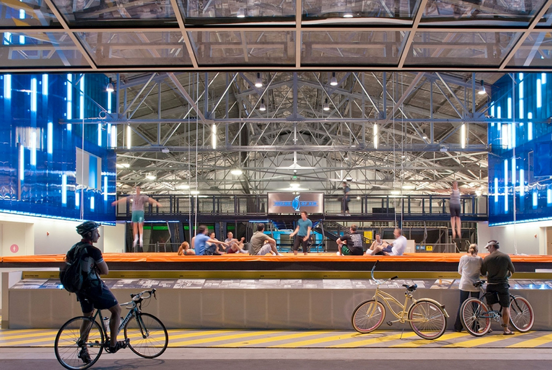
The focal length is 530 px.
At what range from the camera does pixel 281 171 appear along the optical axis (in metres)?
47.8

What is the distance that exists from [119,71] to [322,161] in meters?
43.1

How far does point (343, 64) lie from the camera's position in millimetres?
6180

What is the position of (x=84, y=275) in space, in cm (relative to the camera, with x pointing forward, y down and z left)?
(684, 116, 246)

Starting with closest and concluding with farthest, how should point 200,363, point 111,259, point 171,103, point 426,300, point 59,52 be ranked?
point 59,52 < point 200,363 < point 426,300 < point 111,259 < point 171,103

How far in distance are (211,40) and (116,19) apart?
1.11 meters

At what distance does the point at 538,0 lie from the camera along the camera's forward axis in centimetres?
534

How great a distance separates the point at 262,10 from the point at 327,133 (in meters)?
28.4

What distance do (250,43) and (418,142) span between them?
35.8 meters

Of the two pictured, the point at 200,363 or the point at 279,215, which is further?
the point at 279,215

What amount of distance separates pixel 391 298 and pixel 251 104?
2602cm

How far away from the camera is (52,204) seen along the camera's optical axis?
1917 centimetres

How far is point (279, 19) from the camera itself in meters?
5.52

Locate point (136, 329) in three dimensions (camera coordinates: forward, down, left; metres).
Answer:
(7.66, 2.08, 2.01)

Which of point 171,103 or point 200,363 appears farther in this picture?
point 171,103

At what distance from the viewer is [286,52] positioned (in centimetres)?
625

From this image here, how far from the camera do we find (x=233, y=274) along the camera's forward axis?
10633mm

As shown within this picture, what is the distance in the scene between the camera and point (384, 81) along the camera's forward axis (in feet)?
70.2

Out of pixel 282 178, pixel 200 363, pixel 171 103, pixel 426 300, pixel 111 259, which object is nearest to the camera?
pixel 200 363

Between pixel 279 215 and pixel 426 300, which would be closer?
pixel 426 300

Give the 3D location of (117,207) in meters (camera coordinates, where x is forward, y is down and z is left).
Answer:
(31.53, 1.31, 9.40)

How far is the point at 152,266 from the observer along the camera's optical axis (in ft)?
37.0

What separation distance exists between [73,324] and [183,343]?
87.6 inches
